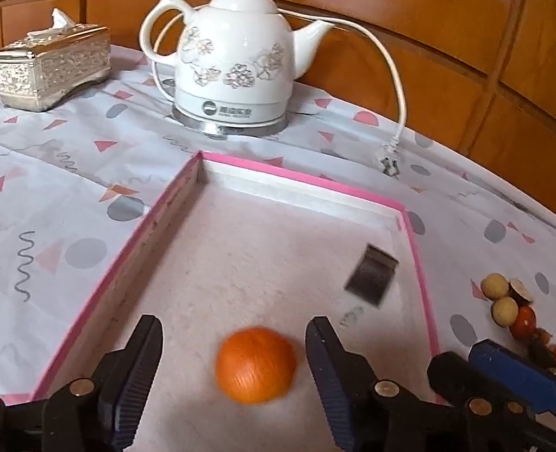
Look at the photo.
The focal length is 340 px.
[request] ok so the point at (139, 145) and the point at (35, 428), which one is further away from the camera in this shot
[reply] the point at (139, 145)
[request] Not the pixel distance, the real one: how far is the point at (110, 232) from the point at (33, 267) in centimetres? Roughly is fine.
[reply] 6 cm
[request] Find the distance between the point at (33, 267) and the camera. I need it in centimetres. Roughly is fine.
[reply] 18 cm
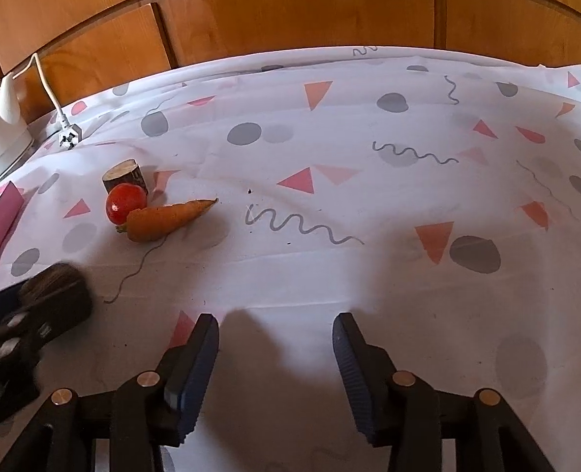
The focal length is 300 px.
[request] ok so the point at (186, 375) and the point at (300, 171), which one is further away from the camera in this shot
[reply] the point at (300, 171)
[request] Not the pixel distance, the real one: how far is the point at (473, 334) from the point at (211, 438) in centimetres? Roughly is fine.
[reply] 12 cm
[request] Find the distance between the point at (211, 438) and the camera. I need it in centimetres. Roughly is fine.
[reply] 9 cm
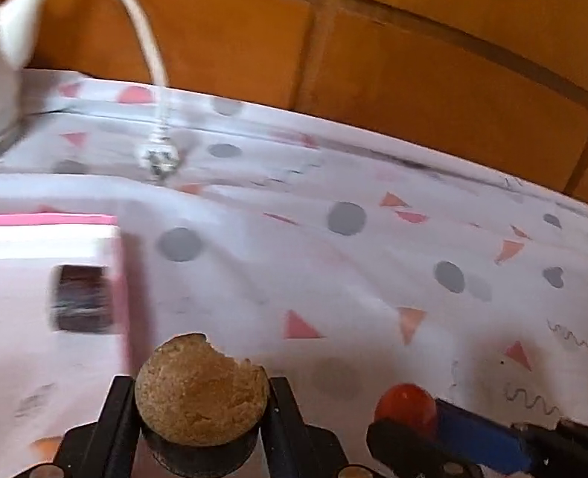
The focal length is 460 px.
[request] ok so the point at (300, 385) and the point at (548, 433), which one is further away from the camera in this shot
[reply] the point at (300, 385)
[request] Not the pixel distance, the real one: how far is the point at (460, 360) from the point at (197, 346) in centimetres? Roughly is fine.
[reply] 23 cm
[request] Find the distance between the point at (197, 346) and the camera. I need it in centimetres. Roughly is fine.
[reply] 11 cm
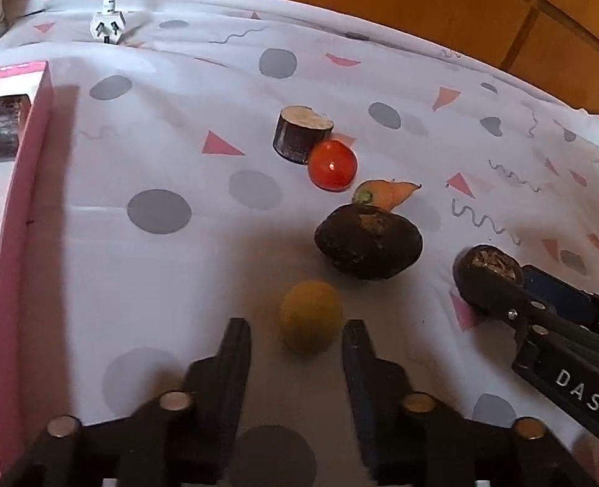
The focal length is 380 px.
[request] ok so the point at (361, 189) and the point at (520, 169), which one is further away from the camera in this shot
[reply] the point at (520, 169)
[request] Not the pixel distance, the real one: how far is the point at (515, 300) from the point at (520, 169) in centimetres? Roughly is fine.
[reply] 23 cm
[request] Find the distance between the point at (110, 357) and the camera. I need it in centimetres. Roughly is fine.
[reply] 12 cm
